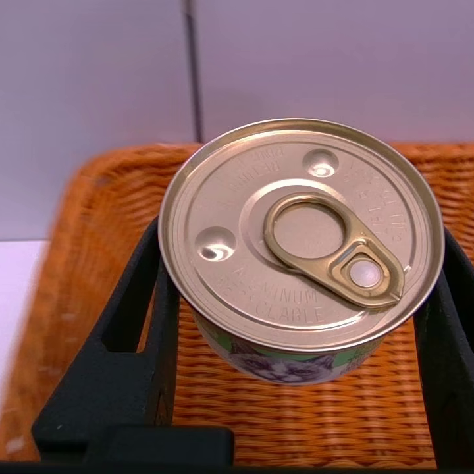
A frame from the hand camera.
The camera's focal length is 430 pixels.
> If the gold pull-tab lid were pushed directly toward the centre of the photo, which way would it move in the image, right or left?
Left
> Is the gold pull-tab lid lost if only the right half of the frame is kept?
No
